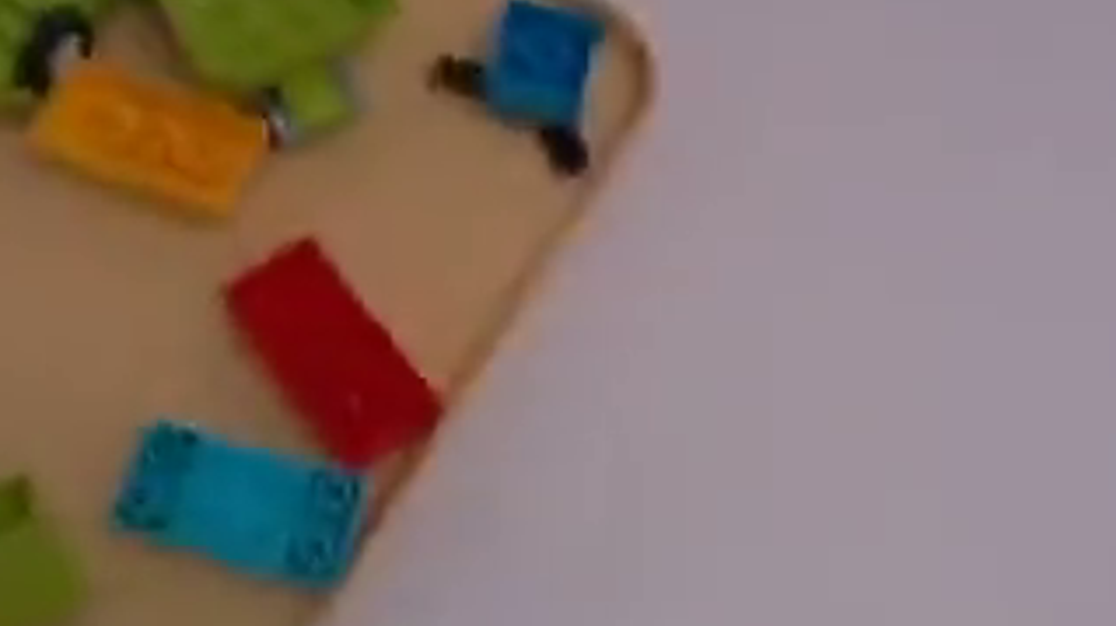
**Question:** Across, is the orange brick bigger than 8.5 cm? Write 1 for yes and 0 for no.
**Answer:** 0

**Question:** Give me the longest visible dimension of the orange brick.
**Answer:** 6.7 cm

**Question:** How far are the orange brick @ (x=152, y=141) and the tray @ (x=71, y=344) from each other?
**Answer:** 6.6 cm

